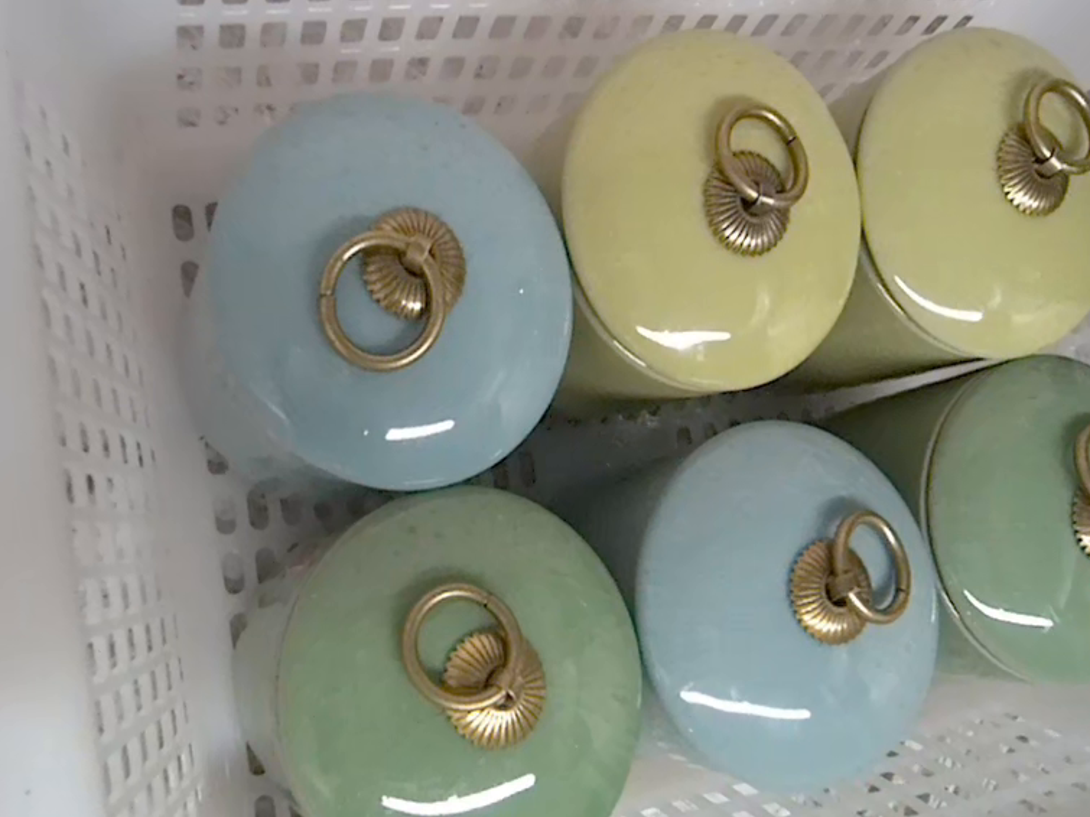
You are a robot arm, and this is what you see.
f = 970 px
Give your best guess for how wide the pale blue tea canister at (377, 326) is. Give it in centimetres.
7.6 centimetres wide.
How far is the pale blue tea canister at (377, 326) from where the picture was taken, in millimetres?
Maybe 187 millimetres.
